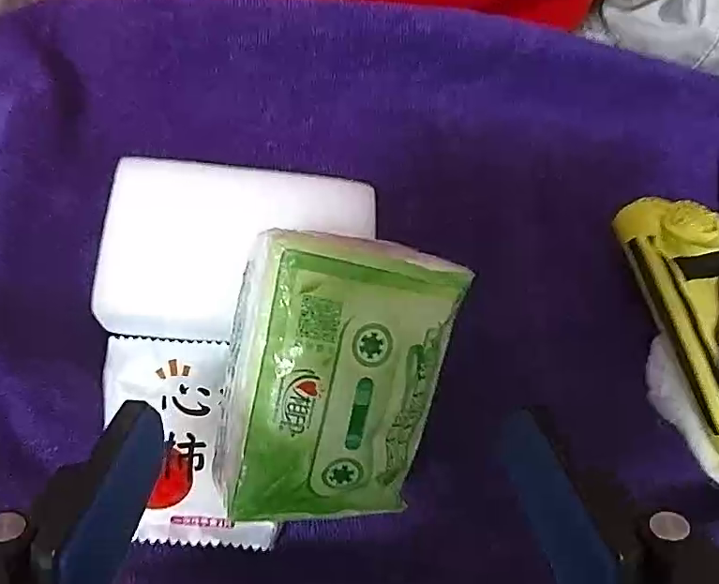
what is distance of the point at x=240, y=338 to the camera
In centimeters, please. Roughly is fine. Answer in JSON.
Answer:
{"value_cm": 14}
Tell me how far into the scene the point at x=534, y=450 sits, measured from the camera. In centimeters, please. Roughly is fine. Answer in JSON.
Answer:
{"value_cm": 10}
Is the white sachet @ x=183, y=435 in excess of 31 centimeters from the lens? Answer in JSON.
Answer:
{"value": false}
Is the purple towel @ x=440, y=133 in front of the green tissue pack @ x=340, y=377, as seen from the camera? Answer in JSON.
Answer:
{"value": false}
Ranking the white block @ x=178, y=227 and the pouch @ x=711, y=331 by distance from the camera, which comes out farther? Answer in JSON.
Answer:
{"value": "pouch"}
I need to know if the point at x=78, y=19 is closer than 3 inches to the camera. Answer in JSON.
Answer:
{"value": false}
